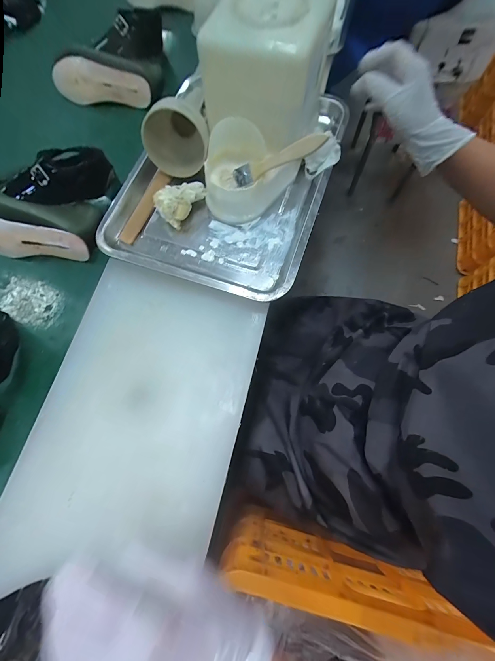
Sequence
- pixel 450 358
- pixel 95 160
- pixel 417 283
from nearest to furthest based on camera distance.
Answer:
pixel 450 358 < pixel 95 160 < pixel 417 283

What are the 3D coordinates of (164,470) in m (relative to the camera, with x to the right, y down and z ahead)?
(-0.096, 0.162, 0.321)

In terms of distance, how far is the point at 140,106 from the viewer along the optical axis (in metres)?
0.583

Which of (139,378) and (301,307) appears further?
(301,307)

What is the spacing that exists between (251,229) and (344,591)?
18.69 inches

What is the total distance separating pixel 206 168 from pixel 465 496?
1.410ft

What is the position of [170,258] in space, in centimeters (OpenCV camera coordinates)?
(-11.1, -10.4, 40.0)

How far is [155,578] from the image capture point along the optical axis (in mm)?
193

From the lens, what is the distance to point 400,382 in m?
0.300

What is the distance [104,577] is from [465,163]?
549 millimetres

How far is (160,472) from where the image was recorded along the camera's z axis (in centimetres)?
31.9

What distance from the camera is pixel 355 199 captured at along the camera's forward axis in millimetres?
1399

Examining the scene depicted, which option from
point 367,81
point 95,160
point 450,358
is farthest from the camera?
point 95,160

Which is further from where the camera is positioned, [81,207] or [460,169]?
[81,207]

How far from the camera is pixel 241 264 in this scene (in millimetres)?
395

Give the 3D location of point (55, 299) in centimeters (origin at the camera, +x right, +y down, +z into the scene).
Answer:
(-30.6, -5.0, 44.2)

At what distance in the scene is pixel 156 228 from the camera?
42.0 centimetres

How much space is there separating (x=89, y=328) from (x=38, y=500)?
0.207 meters

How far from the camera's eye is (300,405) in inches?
16.13

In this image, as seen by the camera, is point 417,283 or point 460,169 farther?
point 417,283

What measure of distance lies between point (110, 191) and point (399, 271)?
1.226 metres

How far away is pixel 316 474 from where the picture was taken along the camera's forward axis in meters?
0.370

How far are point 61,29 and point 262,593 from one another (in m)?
1.140
